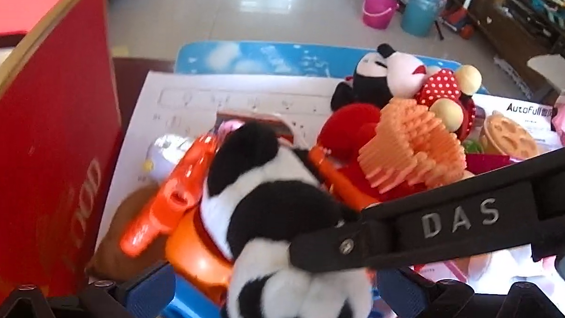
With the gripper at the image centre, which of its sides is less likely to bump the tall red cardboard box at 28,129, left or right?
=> right
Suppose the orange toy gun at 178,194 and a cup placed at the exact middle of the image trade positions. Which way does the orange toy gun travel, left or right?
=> right
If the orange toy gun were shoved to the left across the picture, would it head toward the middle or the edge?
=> the edge
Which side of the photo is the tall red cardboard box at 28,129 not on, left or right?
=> right
